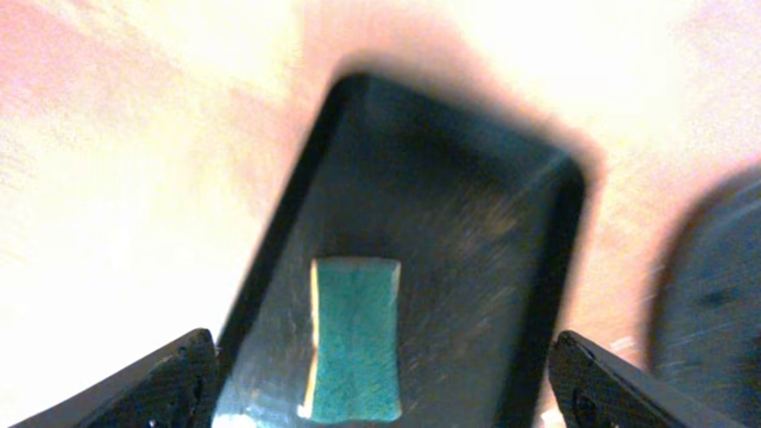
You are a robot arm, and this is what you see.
Which way to the green sponge from the tool tip, left or right? left
How far should I advance the hand so its fingertips are level with the green sponge in m? Number only. 0.119
